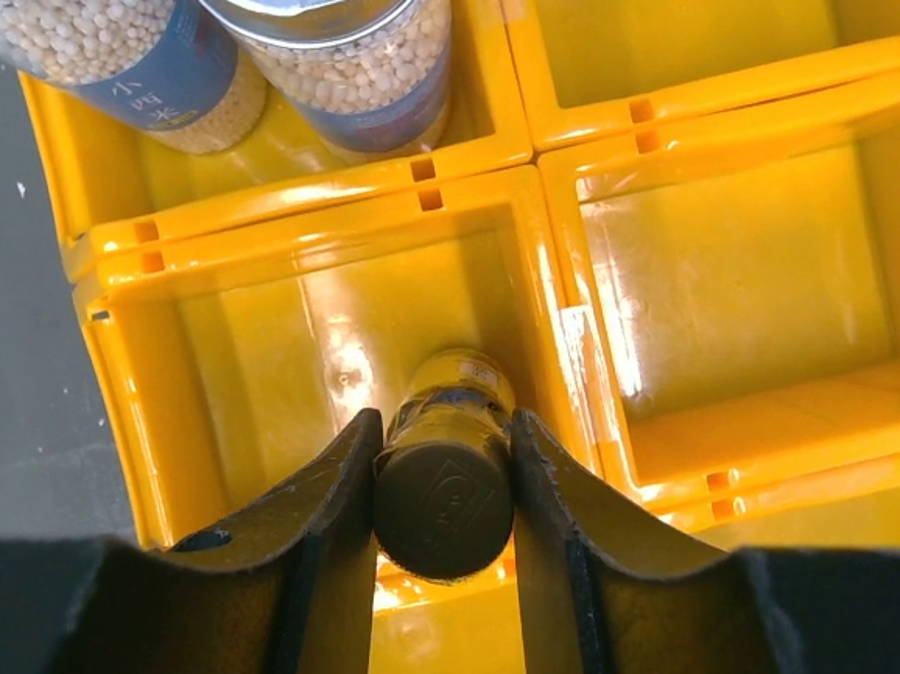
Lining my fingers up with the pale bead-filled jar at (114, 31) takes a sideways move of 88 mm to the left.
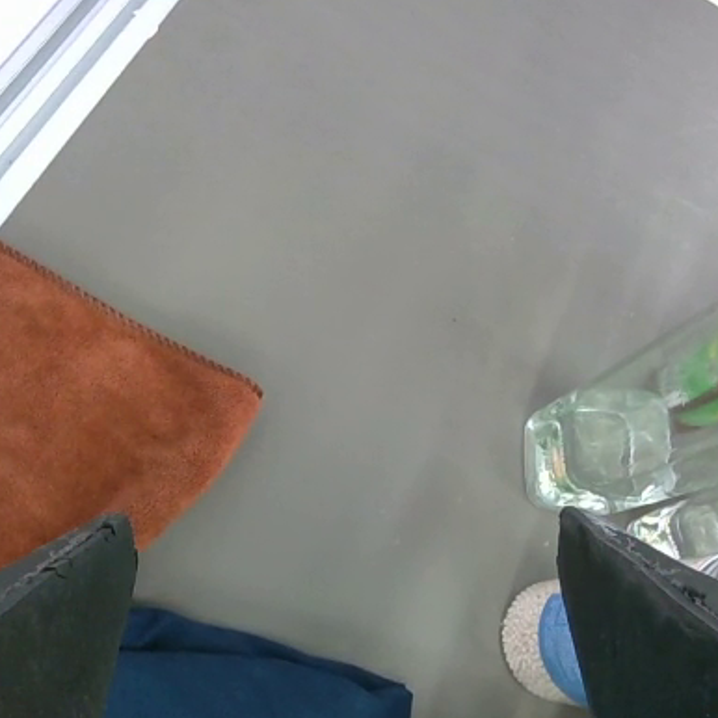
Lining my fingers up with the brown cloth at (0, 413) takes a sideways move of 154 mm to the left.
